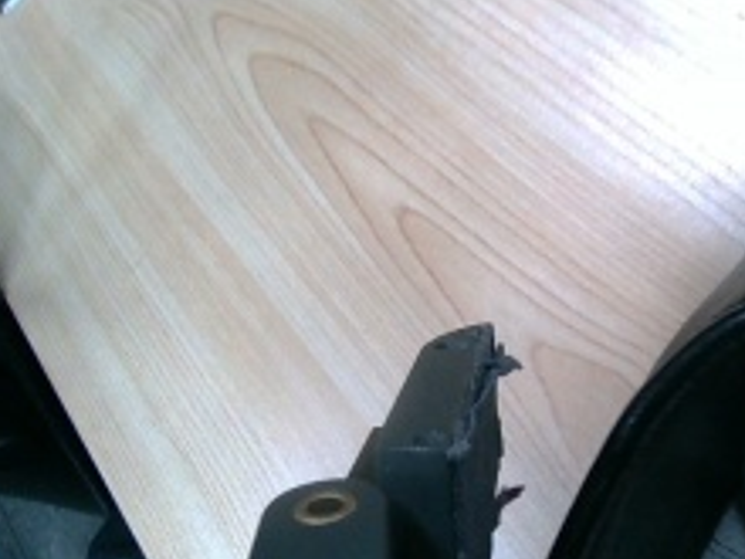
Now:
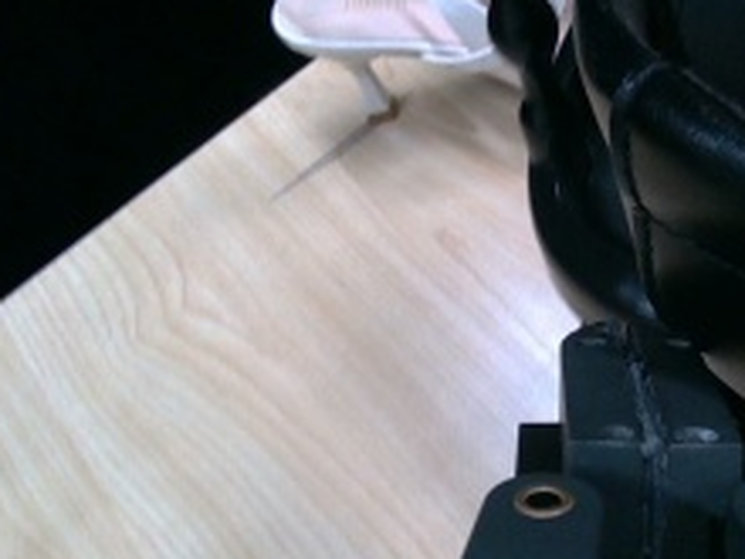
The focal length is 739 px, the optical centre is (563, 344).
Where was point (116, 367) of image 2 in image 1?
out of view
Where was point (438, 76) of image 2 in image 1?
out of view
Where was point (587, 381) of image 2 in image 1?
on the gripper
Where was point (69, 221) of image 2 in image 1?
out of view
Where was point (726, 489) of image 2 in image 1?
on the gripper
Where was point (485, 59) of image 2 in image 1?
out of view
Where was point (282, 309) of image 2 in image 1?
out of view
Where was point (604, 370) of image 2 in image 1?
on the gripper
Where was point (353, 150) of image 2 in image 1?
out of view
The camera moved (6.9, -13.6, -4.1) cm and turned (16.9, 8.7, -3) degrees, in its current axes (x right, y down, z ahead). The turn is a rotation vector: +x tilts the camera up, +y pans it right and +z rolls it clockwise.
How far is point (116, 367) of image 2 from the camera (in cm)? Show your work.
Same point in image 1: out of view, so can't triangulate
Depth by eye ≈ 34.0 cm
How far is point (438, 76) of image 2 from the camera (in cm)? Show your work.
Same point in image 1: out of view, so can't triangulate
Depth by eye ≈ 39.3 cm
